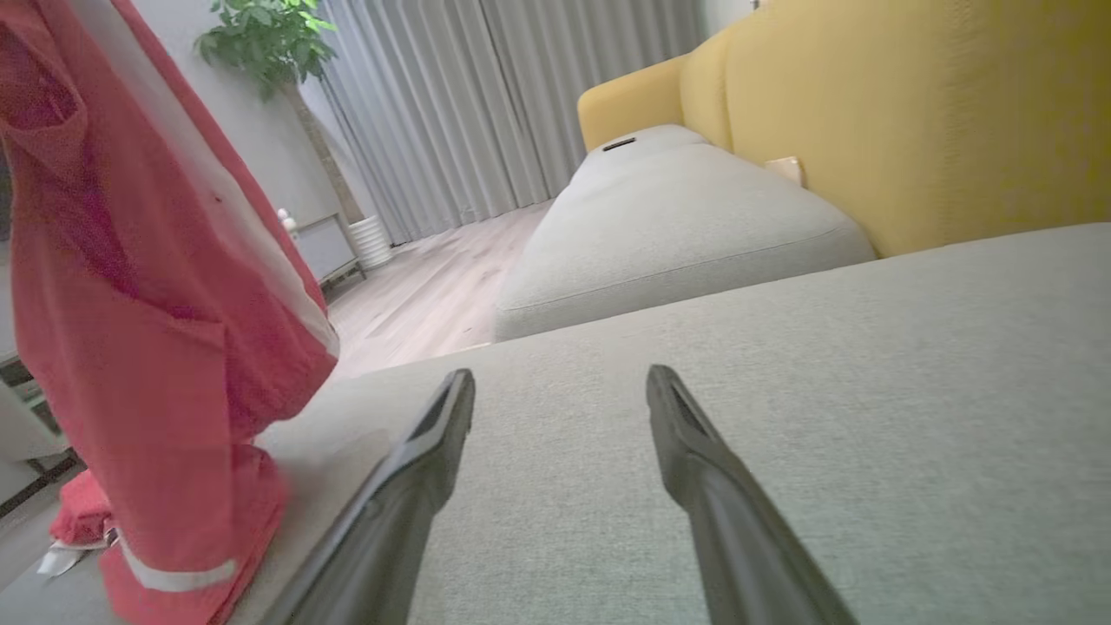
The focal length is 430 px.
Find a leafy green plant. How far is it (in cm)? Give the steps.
Location: (264, 42)
Opposite edges: (198, 49), (331, 49)
Apparent size = 331 - 198 = 133 px
Real size ≈ 77.9 cm
Depth = focal length · real size / apparent size = 430 · 77.9 / 133 = 251.9 cm
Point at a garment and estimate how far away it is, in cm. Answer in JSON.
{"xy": [175, 337], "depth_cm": 21.1}
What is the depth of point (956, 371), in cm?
22.0
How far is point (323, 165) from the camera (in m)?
3.210
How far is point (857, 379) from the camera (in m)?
0.236
